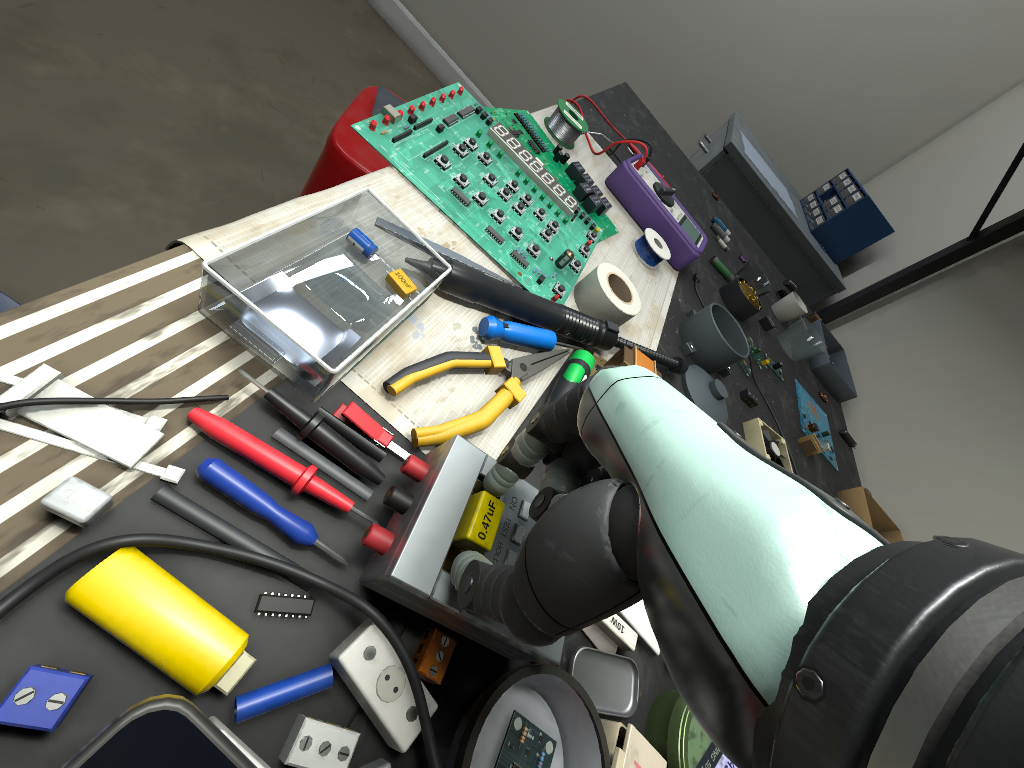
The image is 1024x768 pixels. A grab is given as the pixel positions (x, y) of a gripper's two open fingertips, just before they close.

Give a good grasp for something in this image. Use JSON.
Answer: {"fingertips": [[27, 550], [127, 467]]}

